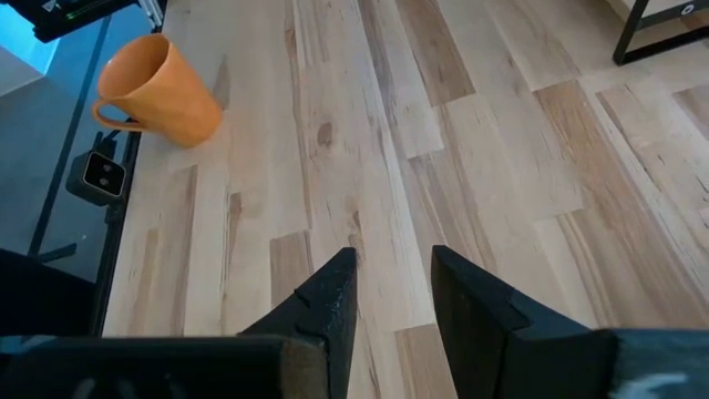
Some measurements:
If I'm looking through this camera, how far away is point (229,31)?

It's about 51.3 cm away.

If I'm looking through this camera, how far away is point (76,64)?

It's about 254.2 cm away.

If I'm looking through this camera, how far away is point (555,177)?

It's about 28.1 cm away.

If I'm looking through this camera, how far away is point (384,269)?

It's about 29.0 cm away.

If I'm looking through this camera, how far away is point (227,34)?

It's about 51.0 cm away.

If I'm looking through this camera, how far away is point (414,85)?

It's about 36.6 cm away.

